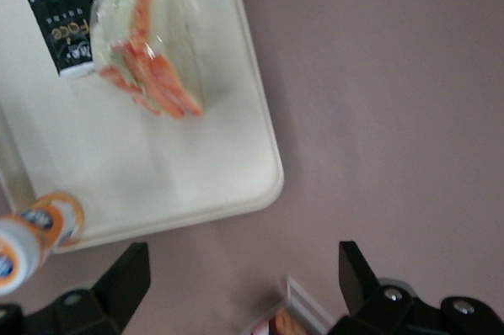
(1) Along the gripper's pointing direction, would the small black box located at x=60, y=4 lie beyond a 7 centimetres advance? (yes/no)
Solution: Yes
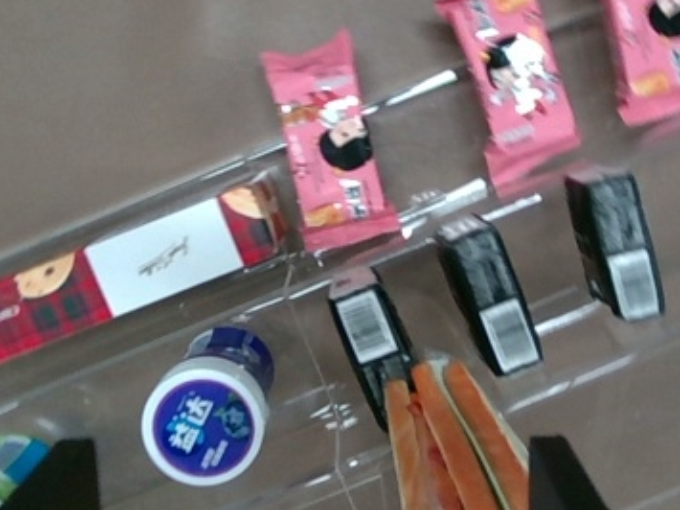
(2) Along the gripper's pointing direction, would the small black box located at x=602, y=198 lie beyond a 40 centimetres advance? (yes/no)
Solution: No
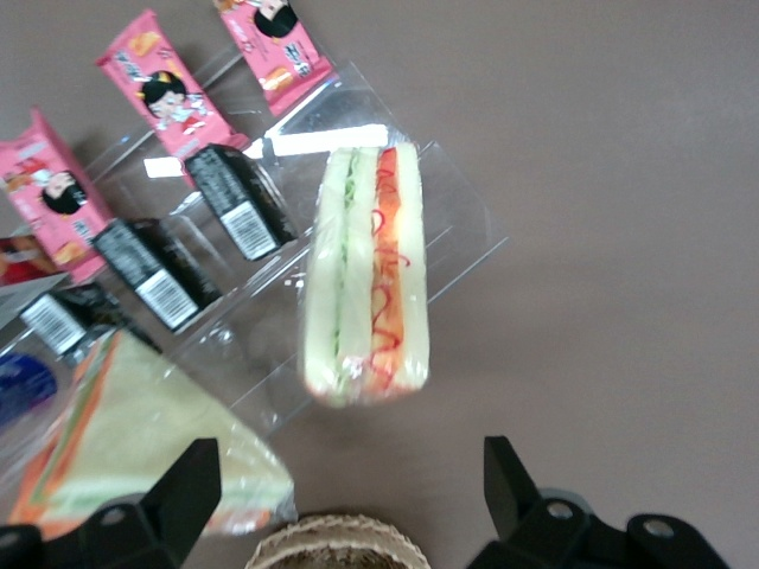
(3) Along the gripper's pointing direction, would the wicker basket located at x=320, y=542 lie beyond a 10 centimetres advance? (yes/no)
Solution: Yes
